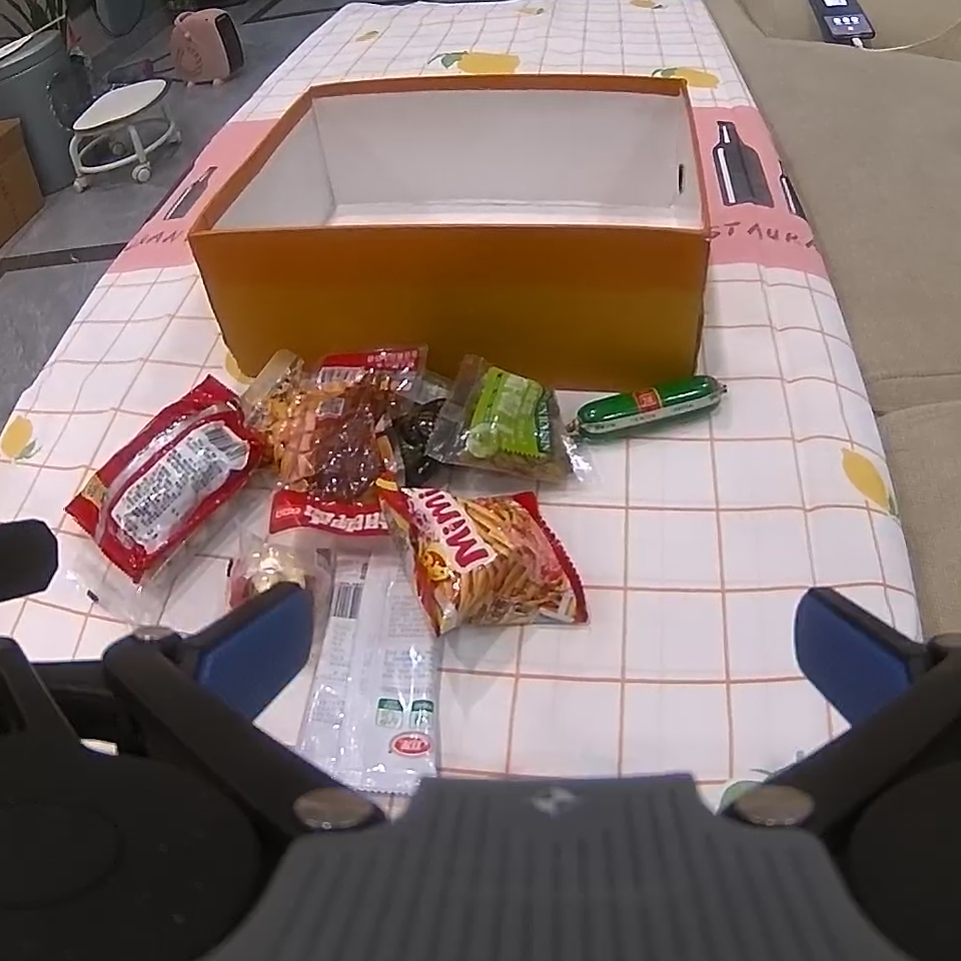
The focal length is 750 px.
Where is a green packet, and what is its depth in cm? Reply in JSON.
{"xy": [498, 418], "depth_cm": 37.9}
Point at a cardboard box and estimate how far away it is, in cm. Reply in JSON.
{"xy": [554, 237], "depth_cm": 37.3}
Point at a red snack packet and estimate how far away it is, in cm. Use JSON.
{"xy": [197, 449], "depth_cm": 36.9}
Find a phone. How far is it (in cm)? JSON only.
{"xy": [843, 21], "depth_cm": 92.8}
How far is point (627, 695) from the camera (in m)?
0.322
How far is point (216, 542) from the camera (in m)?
0.381
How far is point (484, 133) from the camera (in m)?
0.553
